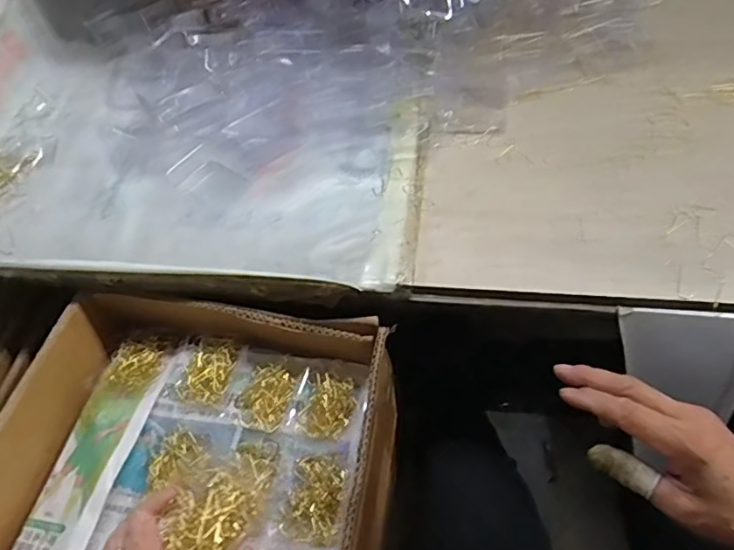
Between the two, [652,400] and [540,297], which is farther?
[540,297]

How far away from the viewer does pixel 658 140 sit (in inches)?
21.89

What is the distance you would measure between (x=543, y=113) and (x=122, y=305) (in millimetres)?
496

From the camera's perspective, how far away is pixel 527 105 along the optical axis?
605 millimetres

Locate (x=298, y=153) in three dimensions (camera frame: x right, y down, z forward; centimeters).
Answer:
(-7.3, -13.1, 58.4)

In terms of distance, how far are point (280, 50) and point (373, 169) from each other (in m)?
0.172

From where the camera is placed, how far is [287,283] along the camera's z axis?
503mm

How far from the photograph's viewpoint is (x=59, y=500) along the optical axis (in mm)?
491

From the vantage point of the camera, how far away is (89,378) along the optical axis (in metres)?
0.559

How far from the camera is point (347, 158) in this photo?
1.902ft

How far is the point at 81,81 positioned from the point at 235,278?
0.384 meters

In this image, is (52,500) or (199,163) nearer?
(52,500)

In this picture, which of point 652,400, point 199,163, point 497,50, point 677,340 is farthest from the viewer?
point 497,50

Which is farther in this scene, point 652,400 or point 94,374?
point 94,374

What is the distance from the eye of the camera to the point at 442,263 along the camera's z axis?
0.500 metres

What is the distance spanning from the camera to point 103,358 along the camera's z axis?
1.893 feet

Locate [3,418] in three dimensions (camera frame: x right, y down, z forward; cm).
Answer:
(-30.8, 12.2, 47.5)

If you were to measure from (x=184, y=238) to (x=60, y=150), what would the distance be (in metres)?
0.207

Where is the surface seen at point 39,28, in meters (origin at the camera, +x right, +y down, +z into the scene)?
(-0.413, -0.313, 0.705)

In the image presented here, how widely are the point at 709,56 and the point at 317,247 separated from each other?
523 mm

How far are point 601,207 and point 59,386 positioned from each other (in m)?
0.545

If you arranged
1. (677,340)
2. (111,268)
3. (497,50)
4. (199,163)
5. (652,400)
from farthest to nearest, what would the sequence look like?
(497,50), (199,163), (111,268), (677,340), (652,400)

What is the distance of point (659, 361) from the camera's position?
474mm
